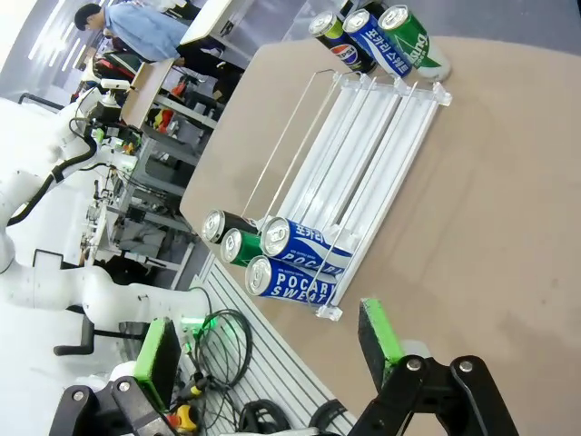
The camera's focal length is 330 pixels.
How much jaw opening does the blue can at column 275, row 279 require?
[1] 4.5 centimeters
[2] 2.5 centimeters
1
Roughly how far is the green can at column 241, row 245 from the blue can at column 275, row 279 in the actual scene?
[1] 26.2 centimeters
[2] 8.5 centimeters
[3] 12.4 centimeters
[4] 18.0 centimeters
2
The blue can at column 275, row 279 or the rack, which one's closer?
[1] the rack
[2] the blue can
2
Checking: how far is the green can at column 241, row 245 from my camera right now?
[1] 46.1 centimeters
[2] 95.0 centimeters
1
